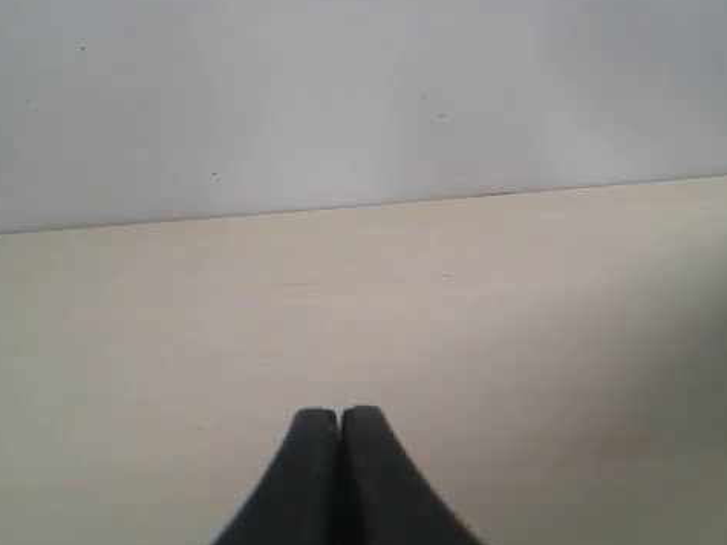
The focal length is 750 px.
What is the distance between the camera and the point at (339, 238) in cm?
66.2 centimetres
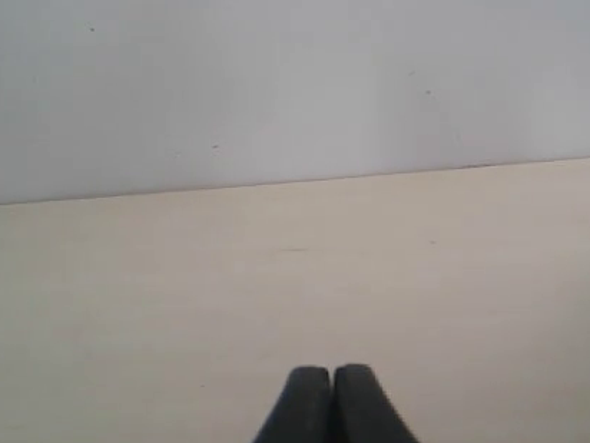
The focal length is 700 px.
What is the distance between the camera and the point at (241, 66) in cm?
66.4 centimetres
